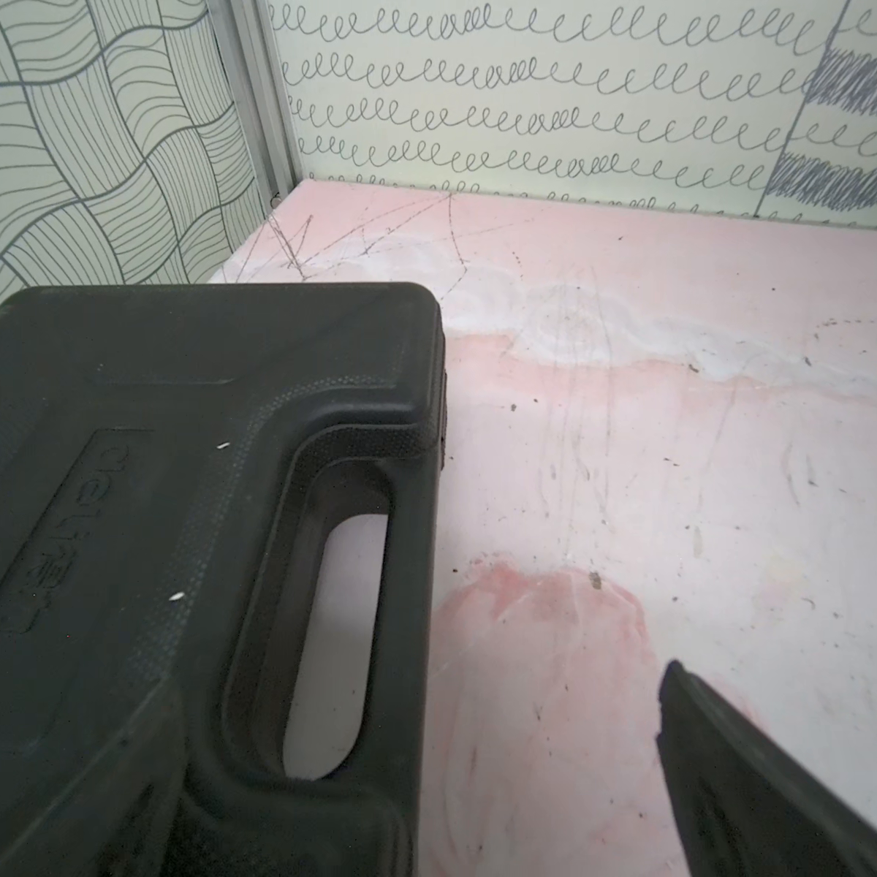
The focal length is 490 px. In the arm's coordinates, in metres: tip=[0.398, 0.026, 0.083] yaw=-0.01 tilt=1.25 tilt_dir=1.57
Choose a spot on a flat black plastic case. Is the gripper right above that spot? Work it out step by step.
Flat black plastic case: at (74, 530)
Going straight down, the gripper lands at: (433, 785)
Offset right in the image ≈ -0.091 m
Offset up in the image ≈ 0.041 m
Image right, in the arm's axes = (cos(yaw), sin(yaw)) = (cos(-0.01), sin(-0.01)) = (1.000, -0.010)
Image up, in the arm's axes = (-sin(yaw), cos(yaw)) = (0.010, 1.000)
Move = offset right × image right + offset up × image up = -0.091 × (1.000, -0.010) + 0.041 × (0.010, 1.000) = (-0.091, 0.042) m
New position = tip + move = (0.398, 0.026) + (-0.091, 0.042) = (0.307, 0.068) m
Length of the move = √((-0.091)² + 0.042²) = 0.100 m
Lined up (within 0.02 m)? 0.100 ≥ 0.02, so no
